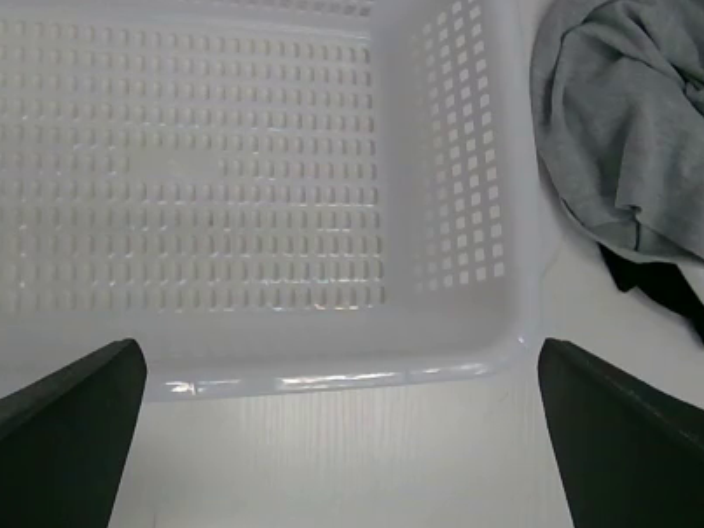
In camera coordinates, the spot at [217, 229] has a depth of 408 mm.
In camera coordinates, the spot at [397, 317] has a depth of 426 mm.
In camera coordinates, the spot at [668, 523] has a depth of 91 mm.
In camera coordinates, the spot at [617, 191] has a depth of 452 mm.
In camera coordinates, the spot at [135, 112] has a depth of 406 mm.
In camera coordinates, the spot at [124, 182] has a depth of 397 mm.
